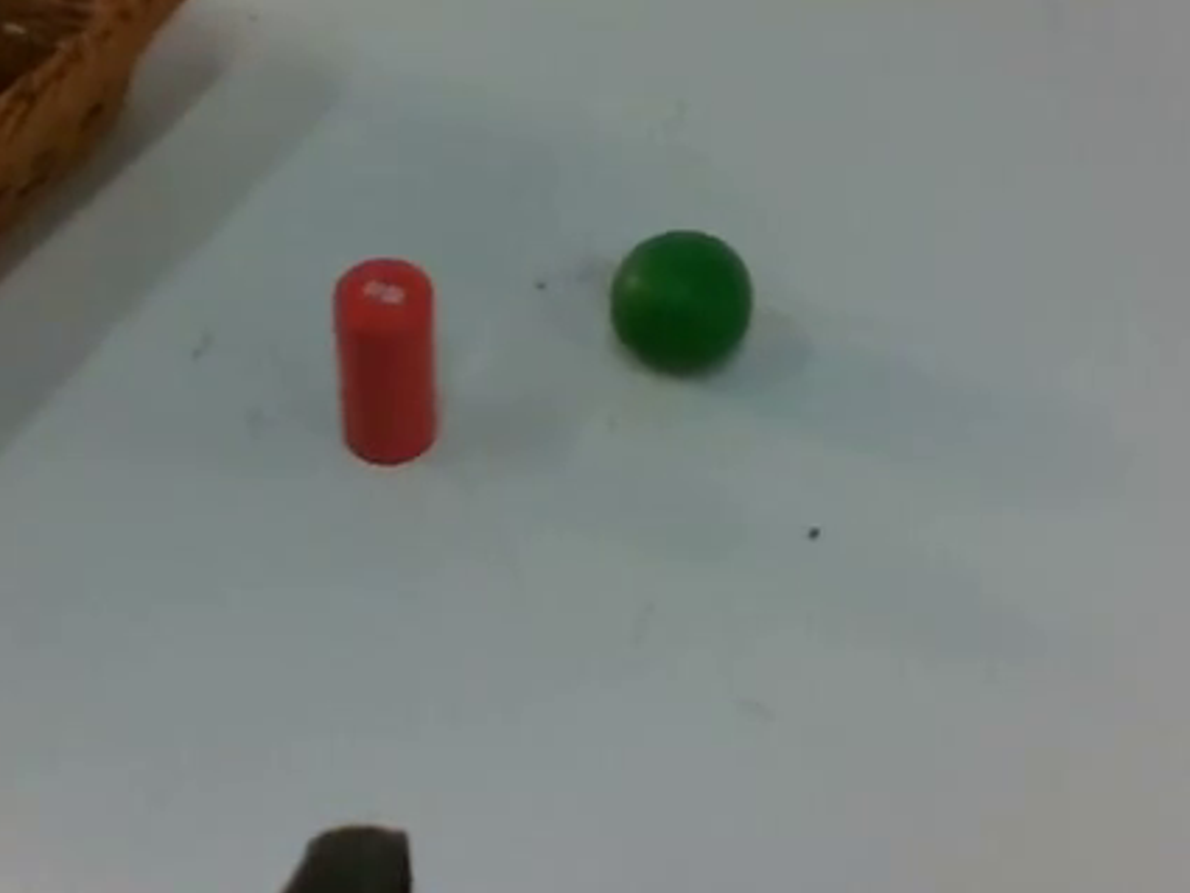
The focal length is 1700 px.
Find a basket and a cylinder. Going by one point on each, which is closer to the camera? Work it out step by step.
Basket: at (9, 113), depth ≈ 52.9 cm
Cylinder: at (387, 365), depth ≈ 47.8 cm
Comparison: 47.8 < 52.9
Answer: cylinder
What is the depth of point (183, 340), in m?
0.547
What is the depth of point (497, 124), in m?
0.620
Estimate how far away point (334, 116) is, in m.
0.624
